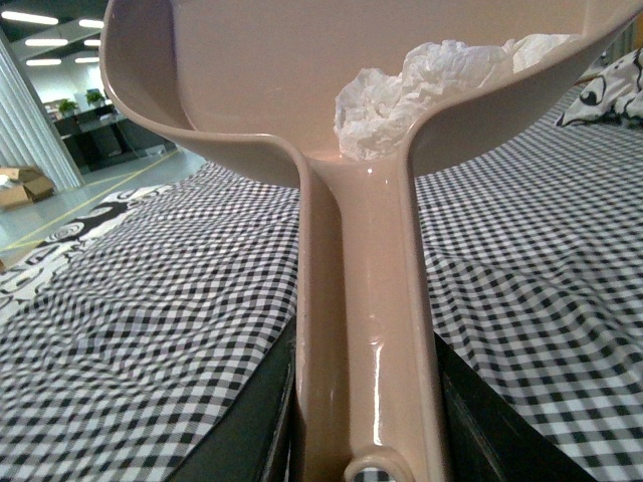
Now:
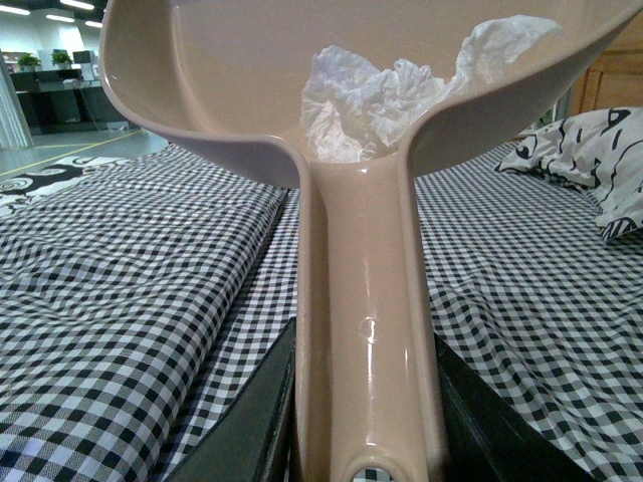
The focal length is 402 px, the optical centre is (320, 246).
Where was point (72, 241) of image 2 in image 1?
[123, 290]
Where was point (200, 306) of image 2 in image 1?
[263, 350]
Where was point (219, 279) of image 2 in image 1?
[279, 312]
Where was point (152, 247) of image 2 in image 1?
[202, 284]
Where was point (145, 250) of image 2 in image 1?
[196, 289]
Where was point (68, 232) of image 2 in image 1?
[118, 280]
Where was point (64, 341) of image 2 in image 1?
[126, 417]
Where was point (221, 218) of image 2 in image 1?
[268, 238]
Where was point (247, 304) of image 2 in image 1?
hidden
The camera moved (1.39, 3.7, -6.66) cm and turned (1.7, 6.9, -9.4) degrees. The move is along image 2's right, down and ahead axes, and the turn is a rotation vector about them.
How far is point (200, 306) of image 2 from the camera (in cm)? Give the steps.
Same point in image 1: (263, 350)
Lens distortion: small
Without the rotation = (263, 350) rotated by (-1.7, -6.9, 9.4) degrees = (194, 351)
Shift in y = 351 - 306 = 45 px
Pixels from centre = 351 - 246 = 105 px
Depth = (focal length * move down - pixels from centre * move ahead) / shift = (402 * 3.7 - 105 * (-6.66)) / 45 = (1487.4 - (-699.3)) / 45 = 2186.7 / 45 = 48.6 cm
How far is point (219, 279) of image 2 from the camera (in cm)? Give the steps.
Same point in image 1: (279, 312)
Lens distortion: small
Without the rotation = (279, 312) rotated by (-1.7, -6.9, 9.4) degrees = (217, 314)
Shift in y = 314 - 279 = 35 px
Pixels from centre = 314 - 246 = 68 px
Depth = (focal length * move down - pixels from centre * move ahead) / shift = (402 * 3.7 - 68 * (-6.66)) / 35 = (1487.4 - (-452.88)) / 35 = 1940.28 / 35 = 55.4 cm
